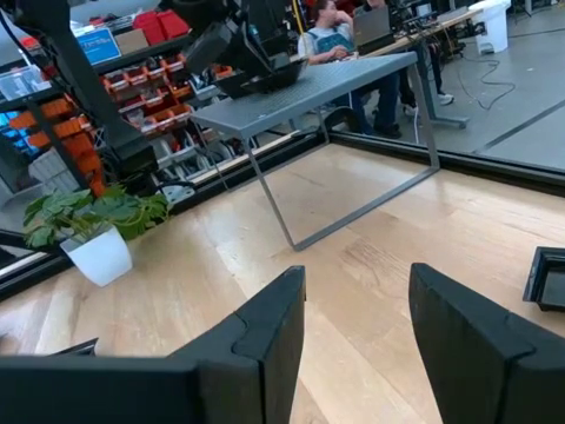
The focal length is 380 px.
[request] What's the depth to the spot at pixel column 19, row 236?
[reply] The spot at pixel column 19, row 236 sits about 62.4 centimetres away.
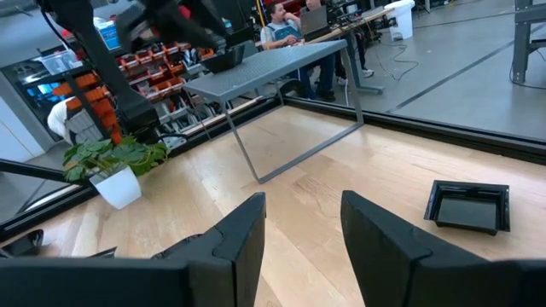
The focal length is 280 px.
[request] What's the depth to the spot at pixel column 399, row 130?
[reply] The spot at pixel column 399, row 130 sits about 44.0 centimetres away.
